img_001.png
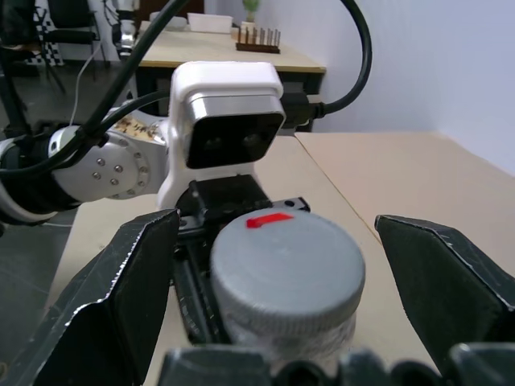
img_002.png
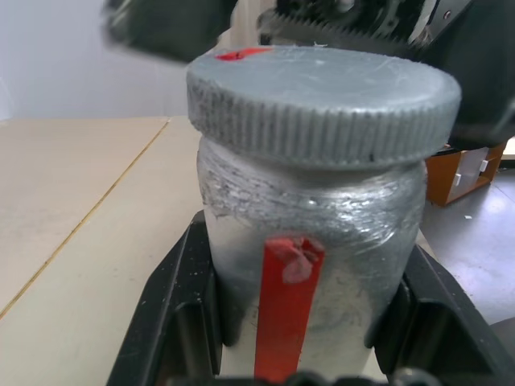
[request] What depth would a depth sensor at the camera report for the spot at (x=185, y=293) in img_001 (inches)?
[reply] roughly 5 inches
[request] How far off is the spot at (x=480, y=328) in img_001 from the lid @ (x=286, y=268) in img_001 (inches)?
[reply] roughly 2 inches
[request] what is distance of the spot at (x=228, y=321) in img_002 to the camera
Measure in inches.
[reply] roughly 3 inches
